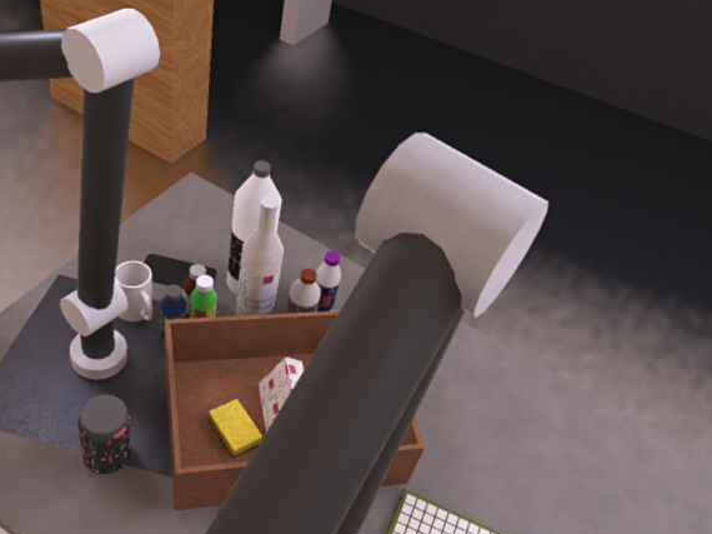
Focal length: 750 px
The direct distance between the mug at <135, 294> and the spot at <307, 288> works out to 0.3 metres.
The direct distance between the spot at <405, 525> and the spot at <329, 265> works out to 0.5 metres.
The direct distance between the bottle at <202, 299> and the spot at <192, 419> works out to 0.2 metres.
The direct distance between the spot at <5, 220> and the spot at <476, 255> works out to 2.5 metres.
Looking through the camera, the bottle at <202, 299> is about 1.4 metres away.
